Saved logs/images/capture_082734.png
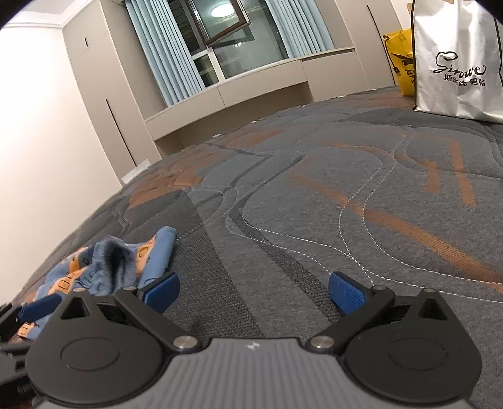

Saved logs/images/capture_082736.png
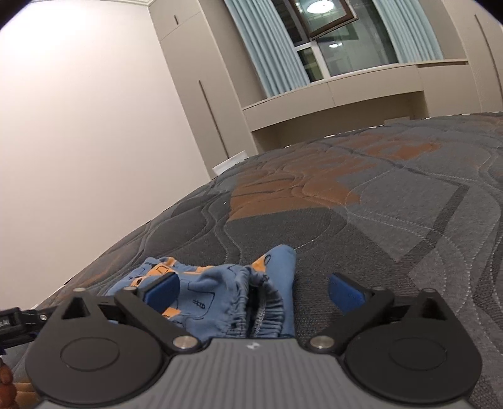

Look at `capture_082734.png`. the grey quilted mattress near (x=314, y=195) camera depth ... 11.0 inches.
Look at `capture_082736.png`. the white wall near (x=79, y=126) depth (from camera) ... 44.3 inches.
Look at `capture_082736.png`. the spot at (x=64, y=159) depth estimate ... 41.7 inches.
